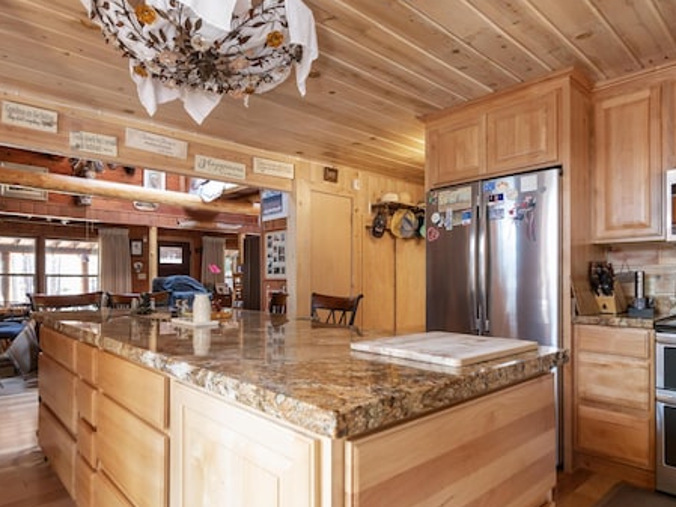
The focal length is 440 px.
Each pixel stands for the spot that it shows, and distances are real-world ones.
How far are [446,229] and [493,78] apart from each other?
0.97m

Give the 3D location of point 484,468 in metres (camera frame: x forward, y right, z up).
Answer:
(0.99, 0.32, -0.47)

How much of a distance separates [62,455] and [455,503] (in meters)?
1.87

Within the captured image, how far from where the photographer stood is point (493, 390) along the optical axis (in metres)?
1.03

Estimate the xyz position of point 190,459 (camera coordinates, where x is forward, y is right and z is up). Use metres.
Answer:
(1.01, -0.35, -0.48)

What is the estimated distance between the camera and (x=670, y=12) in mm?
2127

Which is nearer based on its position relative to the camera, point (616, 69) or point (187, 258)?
point (616, 69)

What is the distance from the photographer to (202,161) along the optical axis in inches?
141

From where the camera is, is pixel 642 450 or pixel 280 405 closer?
pixel 280 405

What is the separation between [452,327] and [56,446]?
238 centimetres

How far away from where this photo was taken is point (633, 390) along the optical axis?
2438 millimetres

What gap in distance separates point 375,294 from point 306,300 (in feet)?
3.05

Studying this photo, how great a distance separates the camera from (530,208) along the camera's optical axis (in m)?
2.70

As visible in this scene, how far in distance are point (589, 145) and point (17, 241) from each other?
9.22 metres

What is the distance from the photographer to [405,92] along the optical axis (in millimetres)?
2901

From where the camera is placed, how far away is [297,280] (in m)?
4.19

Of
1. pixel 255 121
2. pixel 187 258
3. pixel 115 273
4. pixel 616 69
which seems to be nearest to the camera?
pixel 616 69

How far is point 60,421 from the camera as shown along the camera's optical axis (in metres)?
2.00

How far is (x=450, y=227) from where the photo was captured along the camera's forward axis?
10.1 ft

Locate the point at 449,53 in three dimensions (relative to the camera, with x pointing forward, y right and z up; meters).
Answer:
(2.41, 0.58, 1.06)

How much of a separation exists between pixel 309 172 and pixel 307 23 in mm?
2737

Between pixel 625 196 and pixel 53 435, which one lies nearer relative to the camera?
pixel 53 435

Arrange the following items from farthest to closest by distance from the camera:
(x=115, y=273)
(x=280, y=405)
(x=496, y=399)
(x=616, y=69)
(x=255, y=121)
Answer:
(x=115, y=273) > (x=255, y=121) > (x=616, y=69) > (x=496, y=399) > (x=280, y=405)
